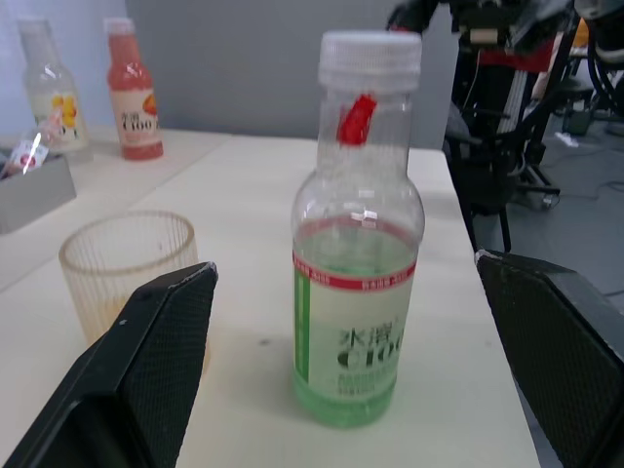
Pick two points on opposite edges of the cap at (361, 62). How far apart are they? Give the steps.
Real size ~ 3.8 cm
Edge pixels: (320, 62), (419, 62)
Size in pixels = 419 - 320 = 99 px
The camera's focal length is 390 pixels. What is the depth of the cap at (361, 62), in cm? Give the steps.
Distance = focal length * real size / size in pixels = 390 * 3.8 / 99 = 15.0 cm
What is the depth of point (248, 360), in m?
0.26
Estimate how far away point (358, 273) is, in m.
0.17
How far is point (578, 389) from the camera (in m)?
0.06
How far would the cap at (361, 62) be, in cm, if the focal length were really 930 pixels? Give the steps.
Distance = focal length * real size / size in pixels = 930 * 3.8 / 99 = 35.7 cm
